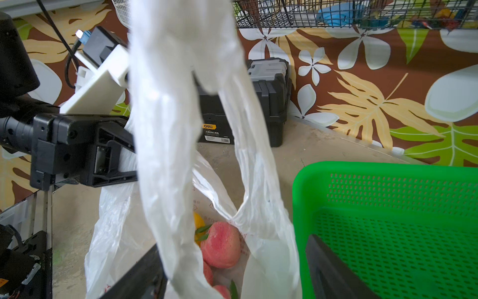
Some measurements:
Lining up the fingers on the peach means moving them 32 mm to the left and 170 mm down.
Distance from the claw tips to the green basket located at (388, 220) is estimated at 358 mm.
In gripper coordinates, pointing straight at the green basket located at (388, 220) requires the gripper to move down.
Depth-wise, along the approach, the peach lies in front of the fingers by 120 mm.
